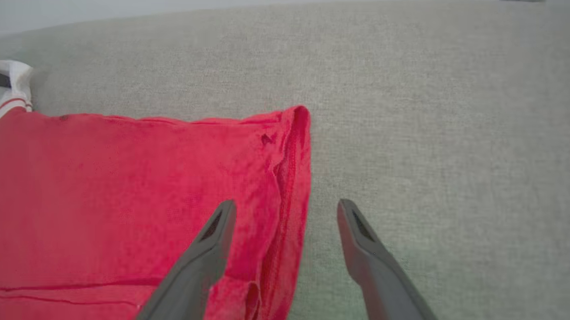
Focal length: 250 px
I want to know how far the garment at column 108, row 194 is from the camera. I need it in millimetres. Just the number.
183
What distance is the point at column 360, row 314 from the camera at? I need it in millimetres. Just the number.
139
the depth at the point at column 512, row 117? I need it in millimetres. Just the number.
184
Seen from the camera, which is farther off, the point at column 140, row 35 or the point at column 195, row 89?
point at column 140, row 35
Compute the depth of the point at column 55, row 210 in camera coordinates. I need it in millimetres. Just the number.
182
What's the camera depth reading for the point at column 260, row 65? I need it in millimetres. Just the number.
230
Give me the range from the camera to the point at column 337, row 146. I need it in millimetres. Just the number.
183
